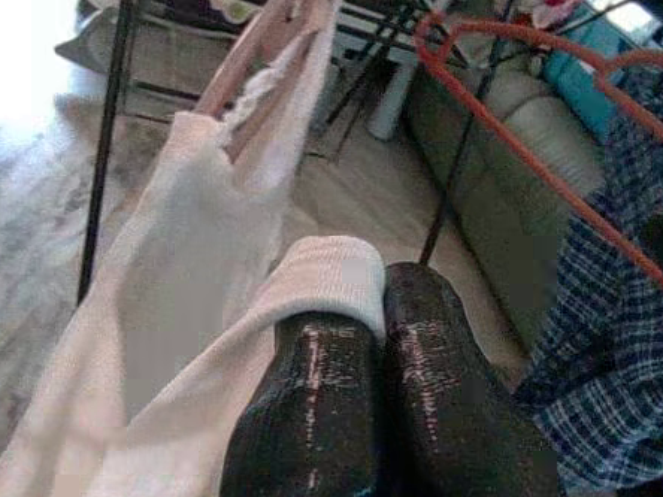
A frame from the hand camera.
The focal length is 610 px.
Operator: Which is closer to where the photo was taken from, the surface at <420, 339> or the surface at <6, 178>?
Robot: The surface at <420, 339>
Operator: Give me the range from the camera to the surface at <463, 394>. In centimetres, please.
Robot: 6.3cm
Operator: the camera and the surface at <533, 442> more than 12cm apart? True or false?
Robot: False
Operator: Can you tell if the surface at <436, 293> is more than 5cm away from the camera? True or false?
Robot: True
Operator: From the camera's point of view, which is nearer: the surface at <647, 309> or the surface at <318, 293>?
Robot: The surface at <318, 293>
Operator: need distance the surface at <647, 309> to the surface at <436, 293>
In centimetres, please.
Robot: 51.7cm
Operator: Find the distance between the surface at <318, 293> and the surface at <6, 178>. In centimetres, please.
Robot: 119.2cm
